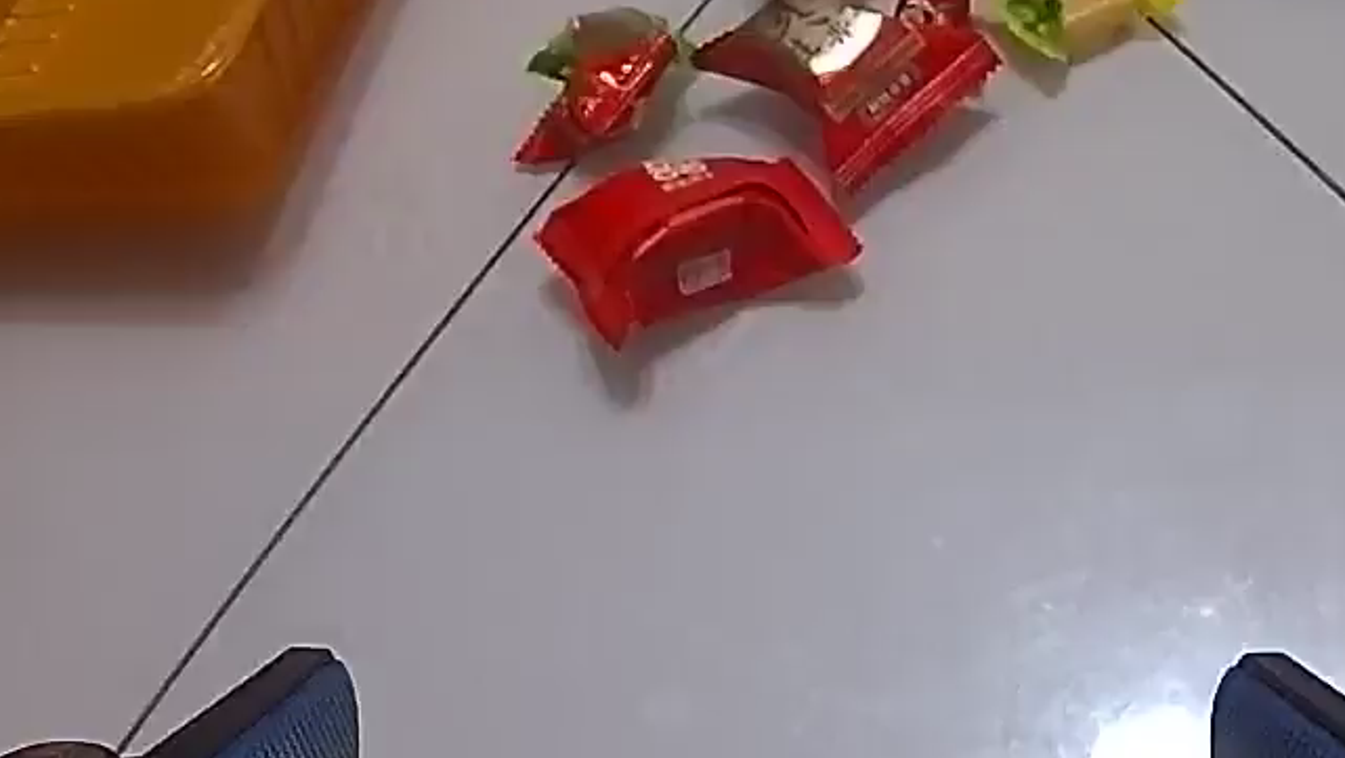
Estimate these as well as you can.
| the red pouch at x=655, y=242 grip opening | 0.04 m |
| the red pouch at x=655, y=242 real-world length | 0.06 m |
| nearer to lens (the orange tray / the red pouch at x=655, y=242) | The red pouch |
